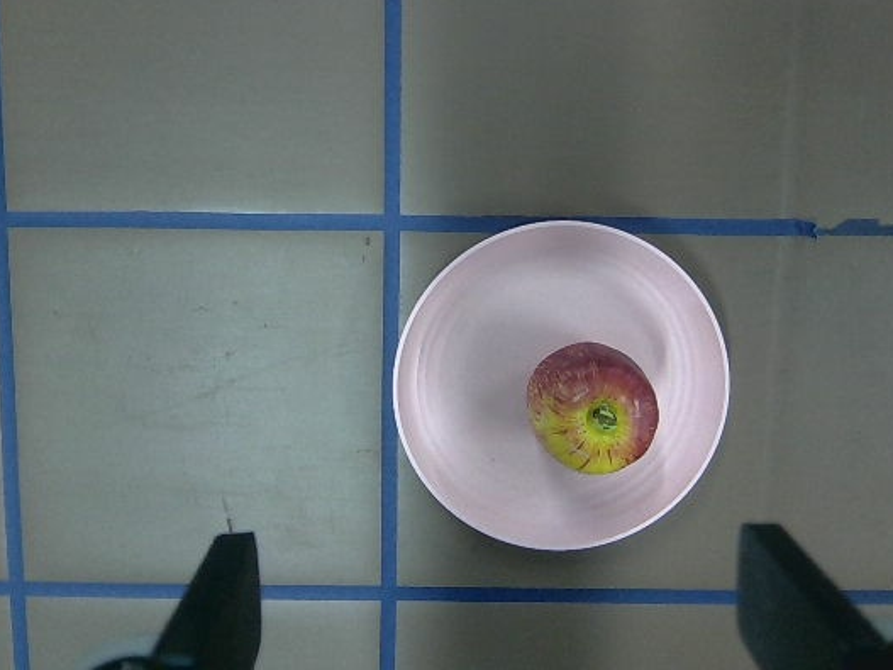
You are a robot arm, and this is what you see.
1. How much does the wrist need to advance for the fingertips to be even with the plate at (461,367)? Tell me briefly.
About 32.2 cm.
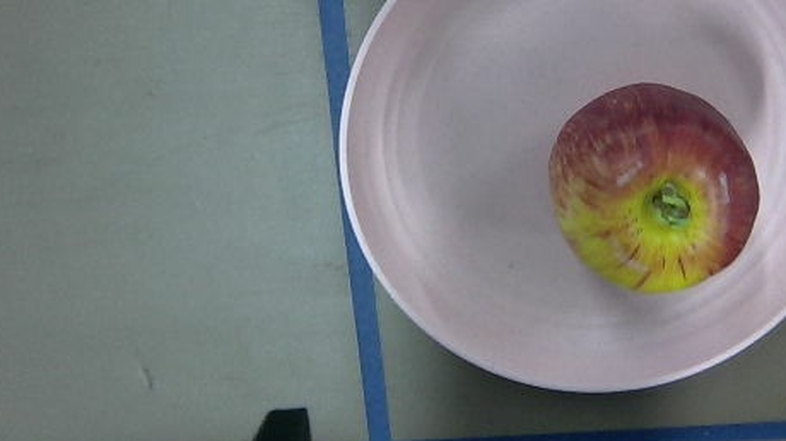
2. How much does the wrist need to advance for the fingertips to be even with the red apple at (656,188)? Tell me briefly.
About 9.9 cm.
